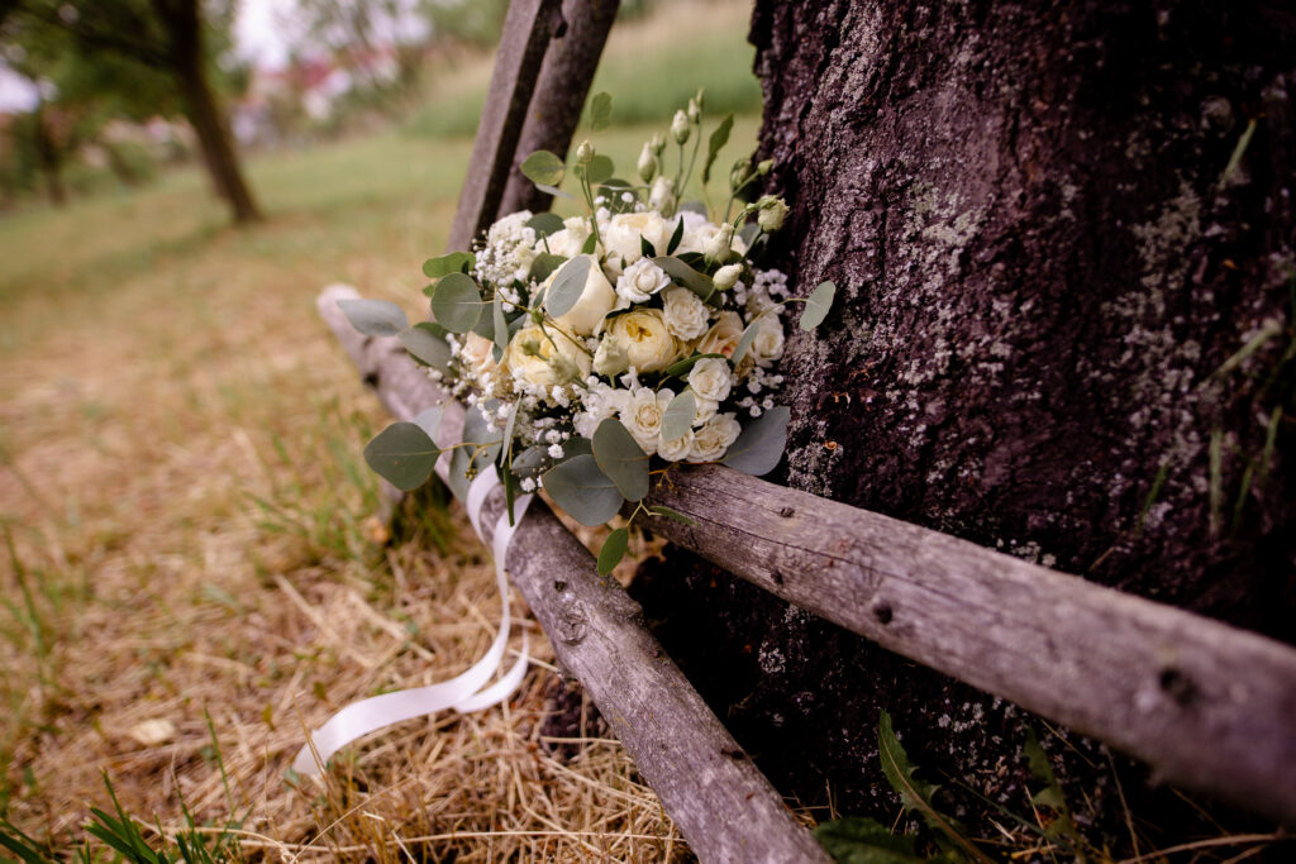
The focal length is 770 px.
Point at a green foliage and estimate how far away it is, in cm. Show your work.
Position in the image: (622, 459)
Opposite edges: (603, 421), (641, 499)
Size in pixels = √((641 - 603)² + (499 - 421)²) = 87 px
True size ≈ 5.4 cm
Depth = focal length × true size / size in pixels = 770 × 5.4 / 87 = 47.8 cm
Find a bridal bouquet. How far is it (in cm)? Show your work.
Position in the image: (604, 333)
Opposite edges: (386, 477), (787, 209)
Size in pixels = √((787 - 386)² + (477 - 209)²) = 482 px
True size ≈ 32.5 cm
Depth = focal length × true size / size in pixels = 770 × 32.5 / 482 = 51.9 cm
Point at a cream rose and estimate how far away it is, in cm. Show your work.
Position in the image: (546, 357)
Opposite edges: (505, 352), (589, 364)
Size in pixels = √((589 - 505)² + (364 - 352)²) = 85 px
True size ≈ 5.5 cm
Depth = focal length × true size / size in pixels = 770 × 5.5 / 85 = 49.8 cm
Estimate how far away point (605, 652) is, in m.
0.501
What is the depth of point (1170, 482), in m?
0.402
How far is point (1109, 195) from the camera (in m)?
0.395
